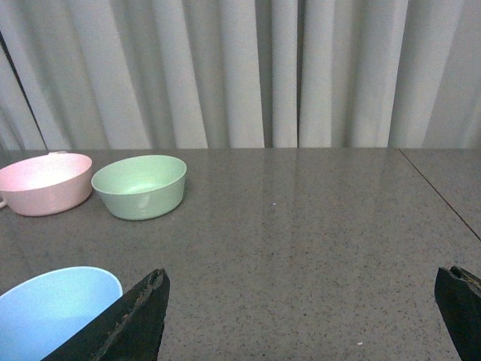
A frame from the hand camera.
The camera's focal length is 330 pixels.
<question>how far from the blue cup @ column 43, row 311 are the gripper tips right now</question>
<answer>Roughly 0.204 m.</answer>
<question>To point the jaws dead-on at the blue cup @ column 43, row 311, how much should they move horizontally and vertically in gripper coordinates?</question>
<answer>0.157 m left, then 0.104 m down.</answer>
